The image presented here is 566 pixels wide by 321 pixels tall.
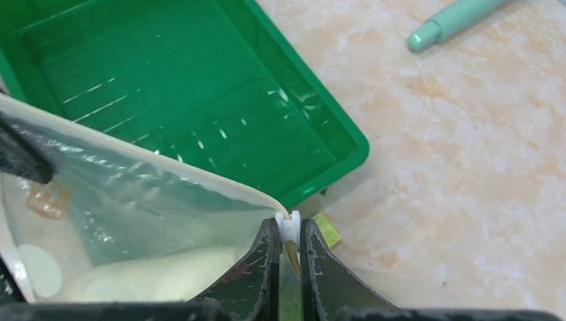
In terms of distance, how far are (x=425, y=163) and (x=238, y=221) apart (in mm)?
290

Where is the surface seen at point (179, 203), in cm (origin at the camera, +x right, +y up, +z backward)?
(-4.5, -1.9, -17.1)

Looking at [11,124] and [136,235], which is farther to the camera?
[136,235]

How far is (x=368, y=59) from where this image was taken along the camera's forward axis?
0.459 m

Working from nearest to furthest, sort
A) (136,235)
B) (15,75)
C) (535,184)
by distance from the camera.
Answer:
(136,235) < (15,75) < (535,184)

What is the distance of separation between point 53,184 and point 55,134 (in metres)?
0.029

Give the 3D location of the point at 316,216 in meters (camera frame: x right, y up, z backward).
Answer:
(0.032, -0.053, -0.367)

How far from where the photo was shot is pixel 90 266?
0.205m

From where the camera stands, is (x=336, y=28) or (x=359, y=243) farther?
(x=336, y=28)

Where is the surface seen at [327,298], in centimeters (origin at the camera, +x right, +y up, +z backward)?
(0.9, -2.7, -7.5)

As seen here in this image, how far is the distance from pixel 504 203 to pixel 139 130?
1.281 ft

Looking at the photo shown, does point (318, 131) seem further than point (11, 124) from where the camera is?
Yes

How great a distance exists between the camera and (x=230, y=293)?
7.9 centimetres

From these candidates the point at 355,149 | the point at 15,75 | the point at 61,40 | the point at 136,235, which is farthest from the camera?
the point at 61,40

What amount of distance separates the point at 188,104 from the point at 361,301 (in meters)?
0.382

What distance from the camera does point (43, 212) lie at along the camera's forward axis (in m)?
0.186

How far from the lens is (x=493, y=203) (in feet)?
1.284

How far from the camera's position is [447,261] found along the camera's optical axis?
367 millimetres

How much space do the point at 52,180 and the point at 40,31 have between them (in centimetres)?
36.9

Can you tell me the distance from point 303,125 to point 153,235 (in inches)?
9.95

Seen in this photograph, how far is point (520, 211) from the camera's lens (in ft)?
1.274

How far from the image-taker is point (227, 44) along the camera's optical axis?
0.458 metres

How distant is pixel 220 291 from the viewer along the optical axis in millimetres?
80
